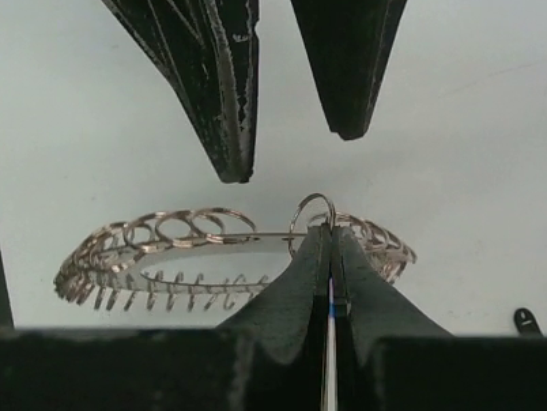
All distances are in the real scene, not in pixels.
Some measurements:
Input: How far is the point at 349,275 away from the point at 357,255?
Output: 1.3 cm
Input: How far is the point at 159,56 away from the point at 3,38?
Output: 31.5 cm
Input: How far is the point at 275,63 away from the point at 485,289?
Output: 24.9 cm
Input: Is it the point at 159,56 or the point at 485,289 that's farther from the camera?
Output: the point at 485,289
